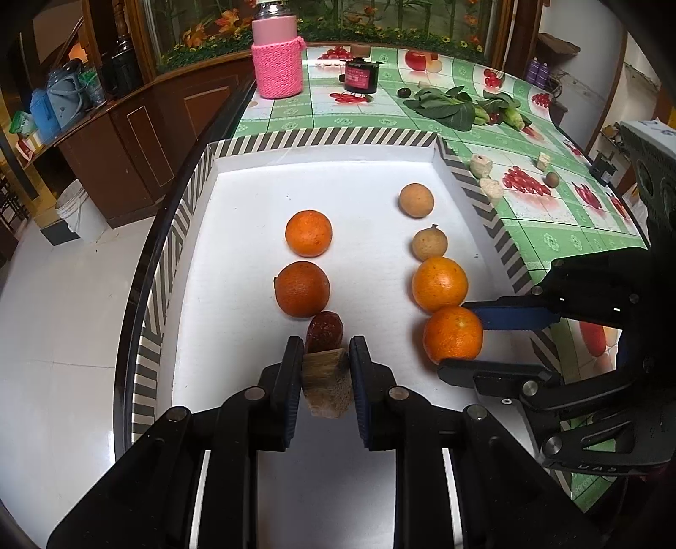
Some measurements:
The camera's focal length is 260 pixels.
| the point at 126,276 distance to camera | 105.8 centimeters |
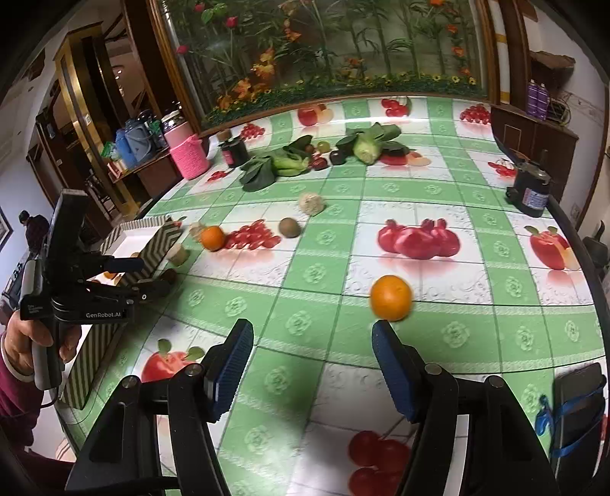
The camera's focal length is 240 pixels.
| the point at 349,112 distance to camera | 45.5 centimeters |
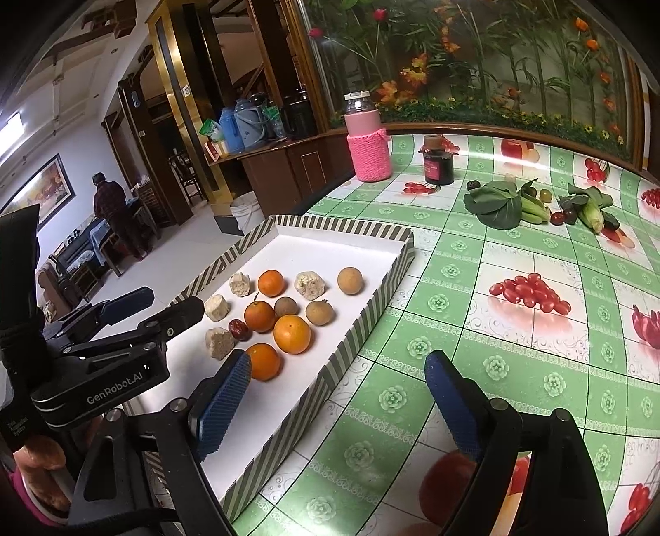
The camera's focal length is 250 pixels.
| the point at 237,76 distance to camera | 151.6 centimeters |
